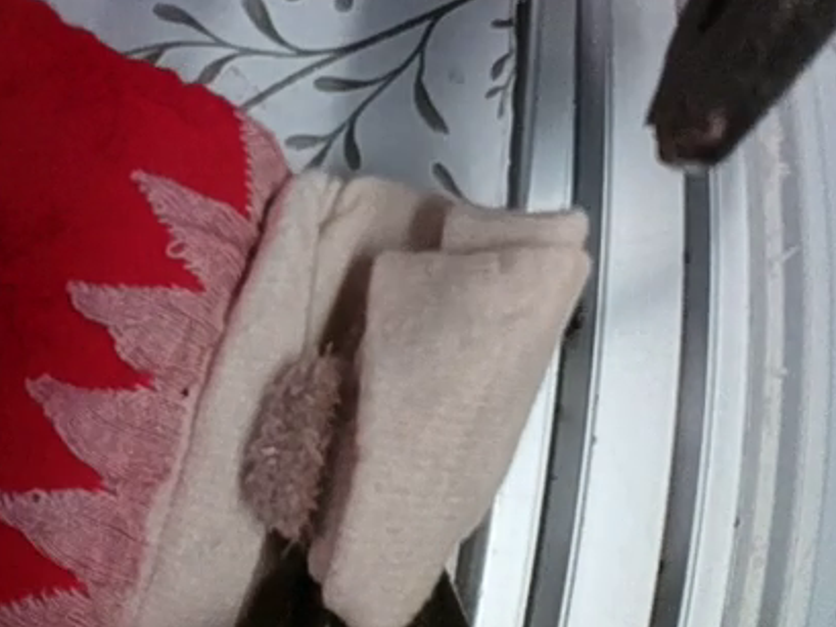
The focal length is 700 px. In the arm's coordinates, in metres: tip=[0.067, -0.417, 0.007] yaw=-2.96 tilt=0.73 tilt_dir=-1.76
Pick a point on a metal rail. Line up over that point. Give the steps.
Metal rail: at (624, 372)
Going straight down, the gripper lands at: (360, 579)
Offset right in the image ≈ 0.053 m
Offset up in the image ≈ 0.032 m
Image right, in the arm's axes = (cos(yaw), sin(yaw)) = (cos(-2.96), sin(-2.96)) = (-0.984, -0.181)
Image up, in the arm's axes = (-sin(yaw), cos(yaw)) = (0.181, -0.984)
Move = offset right × image right + offset up × image up = 0.053 × (-0.984, -0.181) + 0.032 × (0.181, -0.984) = (-0.046, -0.041) m
Target = tip + move = (0.067, -0.417) + (-0.046, -0.041) = (0.021, -0.458) m
Length of the move = √((-0.046)² + (-0.041)²) = 0.062 m
Lined up already (within 0.02 m)? 0.062 ≥ 0.02, so no
